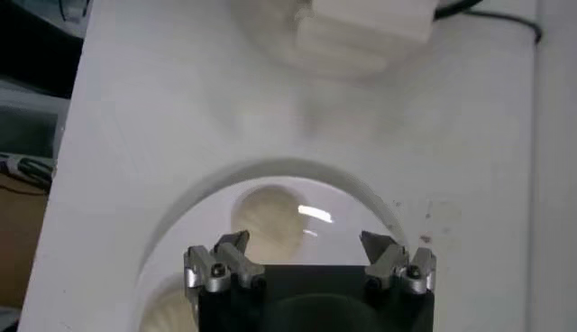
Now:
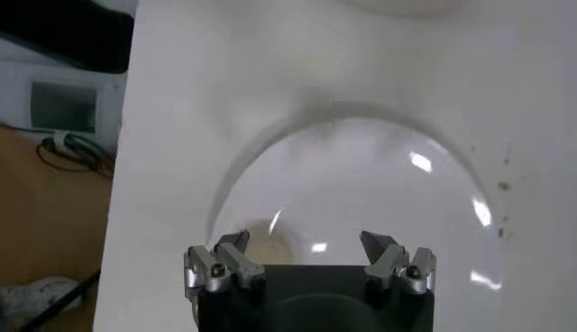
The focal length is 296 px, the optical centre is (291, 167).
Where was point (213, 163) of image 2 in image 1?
[147, 213]
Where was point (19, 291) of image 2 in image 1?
out of view
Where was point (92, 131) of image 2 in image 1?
[50, 156]
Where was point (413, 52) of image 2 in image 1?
[345, 113]
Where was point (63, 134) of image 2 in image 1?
[18, 159]
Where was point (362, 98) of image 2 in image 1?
[296, 154]
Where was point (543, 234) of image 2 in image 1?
[460, 284]
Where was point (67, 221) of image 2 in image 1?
[17, 246]
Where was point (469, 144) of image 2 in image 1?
[394, 199]
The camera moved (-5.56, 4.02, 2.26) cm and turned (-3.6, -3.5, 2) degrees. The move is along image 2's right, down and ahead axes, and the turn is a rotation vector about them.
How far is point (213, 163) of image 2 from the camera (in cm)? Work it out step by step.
Match in image 1: (147, 213)
Lens distortion: small
Without the rotation = (147, 213) rotated by (3.6, 3.5, -2) degrees = (171, 198)
Parallax in x = 171 - 213 = -42 px
Pixels from centre = 171 - 291 = -120 px
Depth = (focal length · move right - pixels from centre · move ahead) / parallax = (296 · (-5.56) - (-120) · 2.26) / (-42) = (-1645.76 - (-271.2)) / (-42) = -1374.56 / (-42) = 32.7 cm
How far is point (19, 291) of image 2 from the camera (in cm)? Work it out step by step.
Match in image 1: out of view, so can't triangulate
Depth by eye ≈ 94.2 cm
